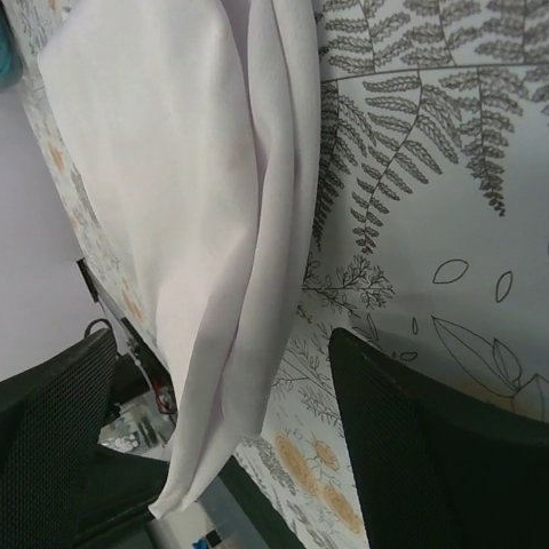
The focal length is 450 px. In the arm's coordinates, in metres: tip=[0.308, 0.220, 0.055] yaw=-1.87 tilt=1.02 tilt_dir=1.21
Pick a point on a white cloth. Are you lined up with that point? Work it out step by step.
White cloth: at (185, 100)
Going straight down, the gripper lands at: (318, 288)
Offset right in the picture ≈ -0.050 m
Offset up in the picture ≈ 0.057 m
Picture right, in the arm's axes = (cos(yaw), sin(yaw)) = (cos(-1.87), sin(-1.87)) = (-0.295, -0.956)
Picture up, in the arm's axes = (-sin(yaw), cos(yaw)) = (0.956, -0.295)
Move = offset right · picture right + offset up · picture up = -0.050 · (-0.295, -0.956) + 0.057 · (0.956, -0.295) = (0.069, 0.031) m
Target = tip + move = (0.308, 0.220) + (0.069, 0.031) = (0.377, 0.251) m
Distance to move = √(0.069² + 0.031²) = 0.076 m
Lined up (within 0.02 m)? 0.076 ≥ 0.02, so no
